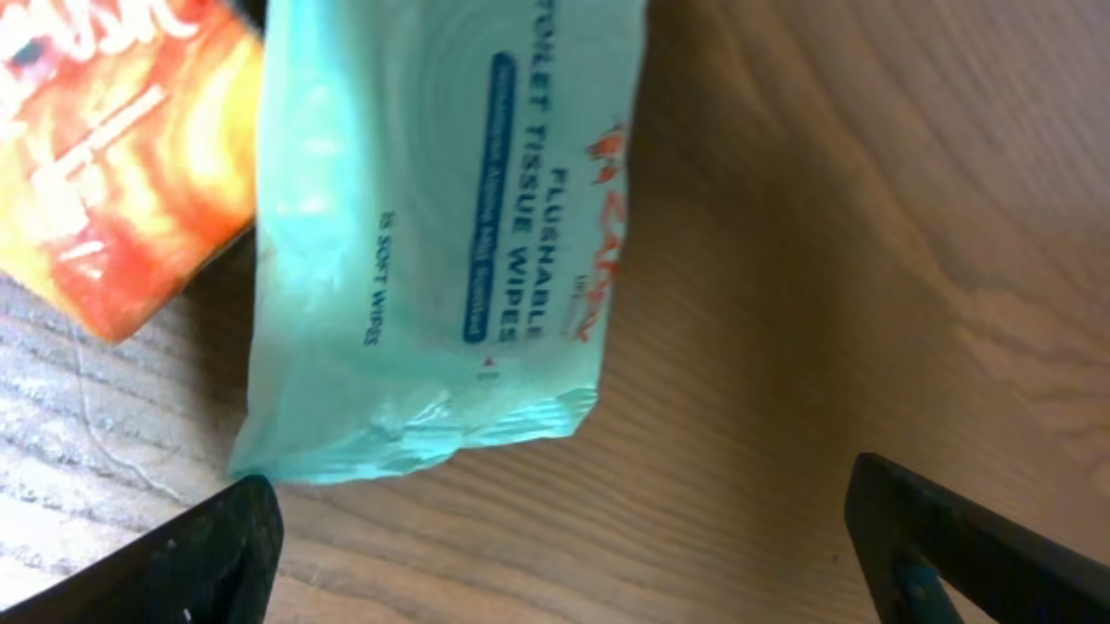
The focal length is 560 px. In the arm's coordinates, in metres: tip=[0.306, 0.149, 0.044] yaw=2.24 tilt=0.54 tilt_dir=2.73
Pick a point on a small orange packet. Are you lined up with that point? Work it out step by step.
Small orange packet: at (129, 71)
Spot straight below the gripper: (449, 412)
Gap right in the picture ≈ -0.055 m
Gap up in the picture ≈ 0.072 m
Picture right, in the arm's axes = (cos(yaw), sin(yaw)) = (cos(2.24), sin(2.24)) = (-0.620, 0.784)
Picture up, in the arm's axes = (-sin(yaw), cos(yaw)) = (-0.784, -0.620)
Move = gap right × picture right + gap up × picture up = -0.055 × (-0.620, 0.784) + 0.072 × (-0.784, -0.620) = (-0.022, -0.088) m
New position = tip + move = (0.306, 0.149) + (-0.022, -0.088) = (0.284, 0.061) m
Distance to move = √((-0.022)² + (-0.088)²) = 0.091 m
Lined up (within 0.02 m)? 0.091 ≥ 0.02, so no
